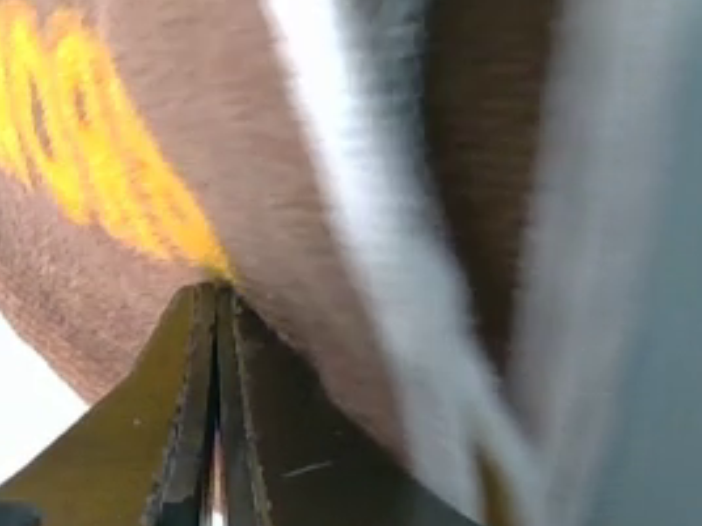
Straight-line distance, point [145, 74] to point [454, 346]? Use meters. 0.061 meters.
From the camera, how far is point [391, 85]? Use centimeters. 11.0 centimeters.
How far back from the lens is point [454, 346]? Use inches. 4.6 inches.
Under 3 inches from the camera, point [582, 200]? No.
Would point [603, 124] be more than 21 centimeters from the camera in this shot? No.
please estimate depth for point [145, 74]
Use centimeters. 14.1 centimeters.
